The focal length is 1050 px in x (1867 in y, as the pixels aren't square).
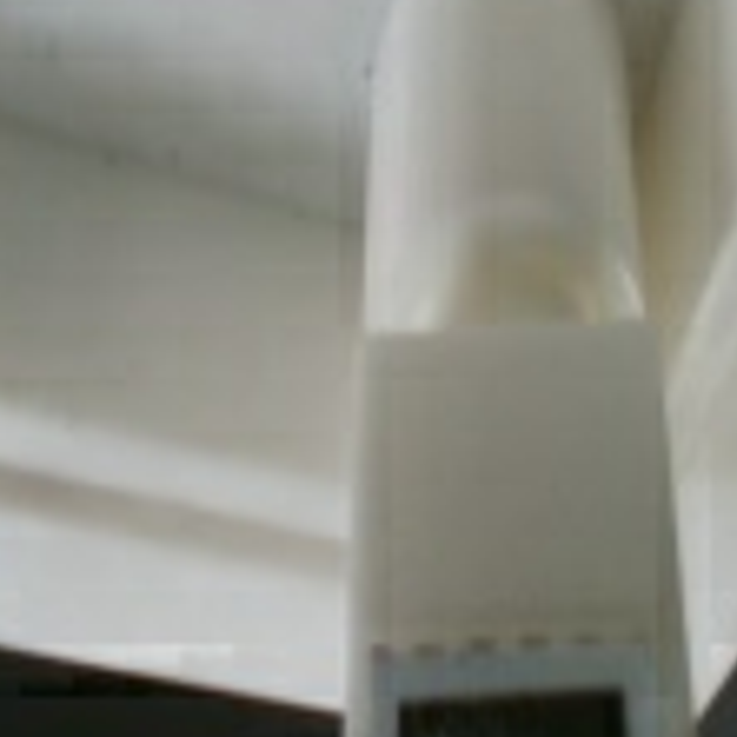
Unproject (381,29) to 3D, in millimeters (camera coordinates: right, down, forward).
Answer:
(2, -24, 132)

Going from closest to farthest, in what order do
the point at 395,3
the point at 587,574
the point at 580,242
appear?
1. the point at 587,574
2. the point at 580,242
3. the point at 395,3

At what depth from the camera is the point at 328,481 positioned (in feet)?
0.43

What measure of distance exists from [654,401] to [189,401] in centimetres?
6.7

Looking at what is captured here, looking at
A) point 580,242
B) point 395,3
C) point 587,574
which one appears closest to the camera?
point 587,574

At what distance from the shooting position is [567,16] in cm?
12.0

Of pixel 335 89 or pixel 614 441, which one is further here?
pixel 335 89

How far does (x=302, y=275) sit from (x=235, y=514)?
0.02 metres

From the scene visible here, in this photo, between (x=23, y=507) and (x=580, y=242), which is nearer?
(x=580, y=242)

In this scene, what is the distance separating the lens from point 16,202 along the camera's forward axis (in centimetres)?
13.6

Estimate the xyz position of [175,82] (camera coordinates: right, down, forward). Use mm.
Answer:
(-25, -21, 137)

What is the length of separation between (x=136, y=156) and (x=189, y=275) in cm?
1.3

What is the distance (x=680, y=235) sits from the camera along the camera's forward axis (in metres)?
0.12

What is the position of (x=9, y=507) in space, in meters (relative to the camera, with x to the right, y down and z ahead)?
(-0.044, 0.010, 0.134)

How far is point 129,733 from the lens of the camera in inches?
8.94

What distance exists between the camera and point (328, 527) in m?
0.13

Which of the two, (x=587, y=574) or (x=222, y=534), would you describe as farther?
(x=222, y=534)

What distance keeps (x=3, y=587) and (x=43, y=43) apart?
0.130 feet

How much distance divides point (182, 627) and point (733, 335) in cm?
7.5

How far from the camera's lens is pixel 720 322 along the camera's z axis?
0.379ft

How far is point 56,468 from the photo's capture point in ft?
0.43

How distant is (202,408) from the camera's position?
0.430 ft
